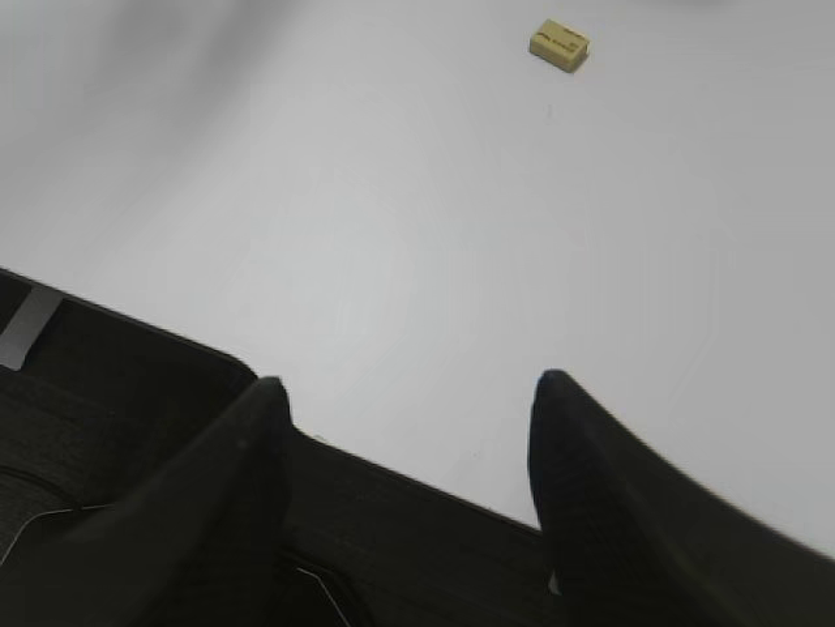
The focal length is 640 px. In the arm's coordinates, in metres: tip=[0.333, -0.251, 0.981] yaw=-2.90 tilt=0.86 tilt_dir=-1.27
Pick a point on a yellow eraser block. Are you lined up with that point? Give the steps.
Yellow eraser block: at (557, 45)
Going straight down, the gripper lands at: (444, 562)
Gap right in the picture ≈ 0.083 m
Gap up in the picture ≈ 0.273 m
Picture right, in the arm's axes = (cos(yaw), sin(yaw)) = (cos(-2.90), sin(-2.90)) = (-0.971, -0.239)
Picture up, in the arm's axes = (-sin(yaw), cos(yaw)) = (0.239, -0.971)
Move = gap right × picture right + gap up × picture up = 0.083 × (-0.971, -0.239) + 0.273 × (0.239, -0.971) = (-0.015, -0.285) m
Goal = tip + move = (0.333, -0.251) + (-0.015, -0.285) = (0.318, -0.536) m
Distance to move = √((-0.015)² + (-0.285)²) = 0.285 m
Lined up (within 0.02 m)? 0.285 ≥ 0.02, so no
